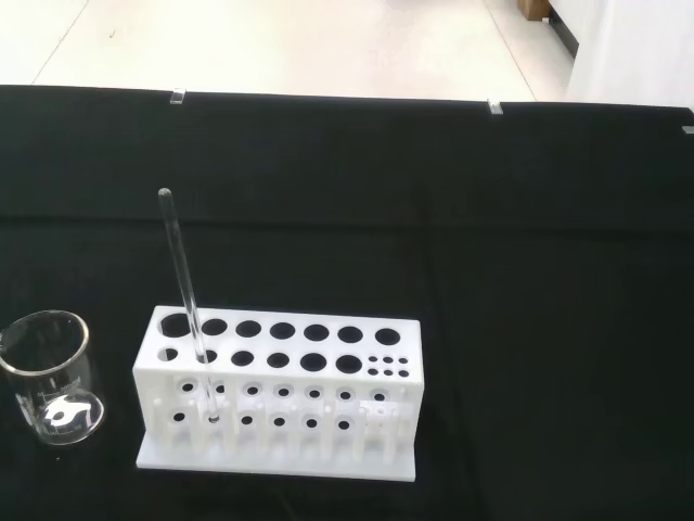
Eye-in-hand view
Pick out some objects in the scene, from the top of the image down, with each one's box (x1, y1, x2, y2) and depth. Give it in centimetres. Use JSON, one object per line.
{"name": "white test tube rack", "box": [133, 306, 424, 481], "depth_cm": 59.9}
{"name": "glass beaker", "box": [0, 310, 104, 445], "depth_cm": 55.9}

